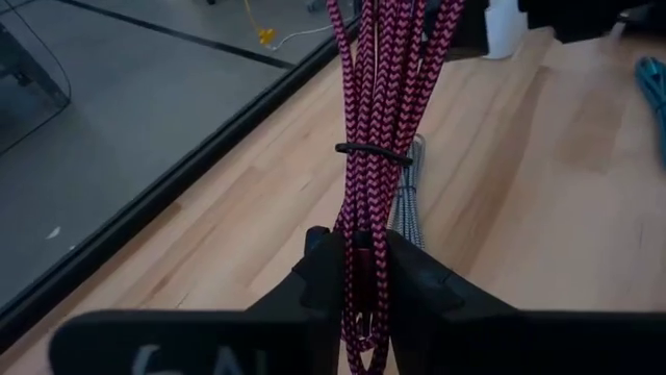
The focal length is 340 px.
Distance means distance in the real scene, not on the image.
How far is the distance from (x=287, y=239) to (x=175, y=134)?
168.7 cm

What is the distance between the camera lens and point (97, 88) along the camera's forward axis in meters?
2.146

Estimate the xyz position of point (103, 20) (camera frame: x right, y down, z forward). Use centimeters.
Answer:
(-198.2, -145.6, 284.6)

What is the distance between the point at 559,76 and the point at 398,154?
39.3 cm

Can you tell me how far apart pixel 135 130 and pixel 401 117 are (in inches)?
81.19

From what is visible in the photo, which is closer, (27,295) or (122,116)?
(27,295)

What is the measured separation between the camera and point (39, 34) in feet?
9.178

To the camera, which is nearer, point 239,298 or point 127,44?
point 239,298

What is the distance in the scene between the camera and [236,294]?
26.7 centimetres

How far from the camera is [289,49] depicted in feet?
7.104

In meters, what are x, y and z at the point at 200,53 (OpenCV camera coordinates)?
(-0.918, -0.931, 2.273)

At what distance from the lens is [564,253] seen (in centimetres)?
25.4

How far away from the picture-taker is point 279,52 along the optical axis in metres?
2.150

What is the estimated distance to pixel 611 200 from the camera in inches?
10.92

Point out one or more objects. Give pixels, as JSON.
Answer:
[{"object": "maroon cable", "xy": [379, 115]}, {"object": "grey cable", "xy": [408, 203]}]

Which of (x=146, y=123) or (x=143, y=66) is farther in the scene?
(x=143, y=66)

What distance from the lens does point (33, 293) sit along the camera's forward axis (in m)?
0.274

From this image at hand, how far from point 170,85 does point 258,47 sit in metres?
0.617
